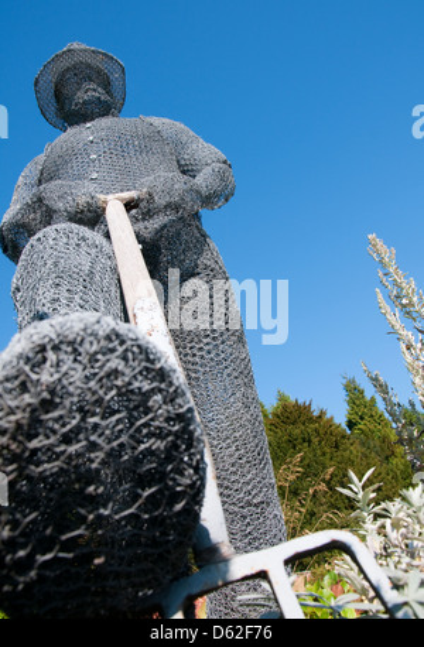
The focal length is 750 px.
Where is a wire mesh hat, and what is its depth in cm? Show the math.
Pixel: (67, 62)
Endpoints: (36, 93), (120, 62)
Apparent size = sqrt((120 - 36)^2 + (93 - 62)^2) = 90 px
Actual size ≈ 33.6 cm
Distance = focal length * actual size / apparent size = 750 * 33.6 / 90 = 280.0 cm
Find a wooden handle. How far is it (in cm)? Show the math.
Pixel: (137, 281)
Endpoints: (109, 199), (180, 369)
Apparent size = sqrt((180 - 109)^2 + (369 - 199)^2) = 184 px
Actual size ≈ 42.9 cm
Distance = focal length * actual size / apparent size = 750 * 42.9 / 184 = 174.9 cm
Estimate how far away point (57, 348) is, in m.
1.20
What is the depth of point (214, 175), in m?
2.37
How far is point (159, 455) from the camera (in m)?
1.23
